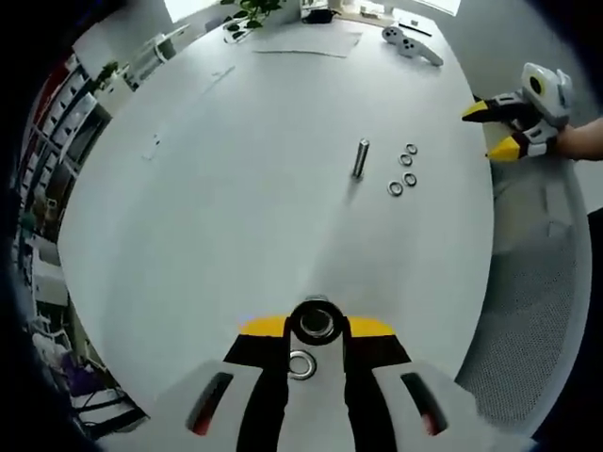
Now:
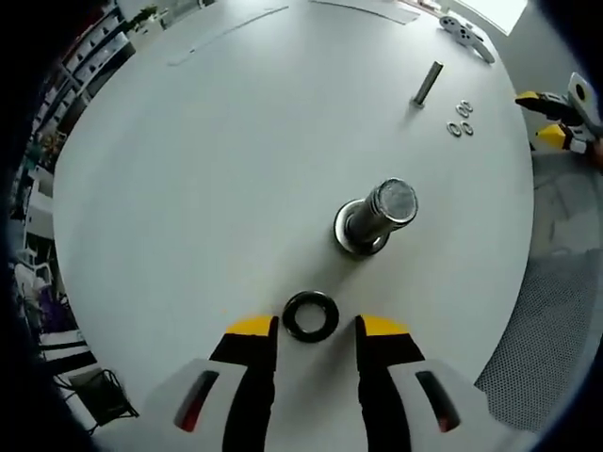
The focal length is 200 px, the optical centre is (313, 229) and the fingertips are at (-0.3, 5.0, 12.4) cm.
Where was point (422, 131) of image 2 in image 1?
[364, 202]
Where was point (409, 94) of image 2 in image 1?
[350, 166]
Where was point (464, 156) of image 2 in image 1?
[406, 214]
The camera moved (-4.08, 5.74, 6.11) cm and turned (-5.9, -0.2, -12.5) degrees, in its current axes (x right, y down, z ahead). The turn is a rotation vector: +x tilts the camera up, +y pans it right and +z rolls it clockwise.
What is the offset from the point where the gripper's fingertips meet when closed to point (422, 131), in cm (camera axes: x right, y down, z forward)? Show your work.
Match in image 1: (364, 202)
Lens distortion: too large to triangulate
Depth ~ 15.3 cm
Right of the camera ~ 10.4 cm
Down from the camera ~ -9.3 cm
Offset = (right, down, depth) - fingertips = (10.4, -9.3, 15.3) - (-0.3, 5.0, 12.4) = (10.7, -14.3, 2.9) cm
If I closed now, would that point be between the fingertips? no
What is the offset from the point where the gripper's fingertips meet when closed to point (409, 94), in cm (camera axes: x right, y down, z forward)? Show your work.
Match in image 1: (350, 166)
Lens distortion: too large to triangulate
Depth ~ 16.3 cm
Right of the camera ~ 10.5 cm
Down from the camera ~ -14.7 cm
Offset = (right, down, depth) - fingertips = (10.5, -14.7, 16.3) - (-0.3, 5.0, 12.4) = (10.8, -19.7, 3.9) cm
If I closed now, would that point be between the fingertips? no
